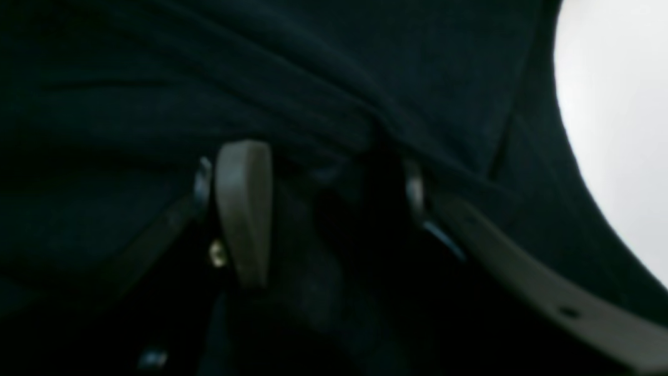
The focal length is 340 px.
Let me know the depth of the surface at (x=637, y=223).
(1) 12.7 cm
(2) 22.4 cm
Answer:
1
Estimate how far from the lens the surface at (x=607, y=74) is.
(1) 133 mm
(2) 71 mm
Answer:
1
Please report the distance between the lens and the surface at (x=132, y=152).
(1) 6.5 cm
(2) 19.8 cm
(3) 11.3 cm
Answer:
3
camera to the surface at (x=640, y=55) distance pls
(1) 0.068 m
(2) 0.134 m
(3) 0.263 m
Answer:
2
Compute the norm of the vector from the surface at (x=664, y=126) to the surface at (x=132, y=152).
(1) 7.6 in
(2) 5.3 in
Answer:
1
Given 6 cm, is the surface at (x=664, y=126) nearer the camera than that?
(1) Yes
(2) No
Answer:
2
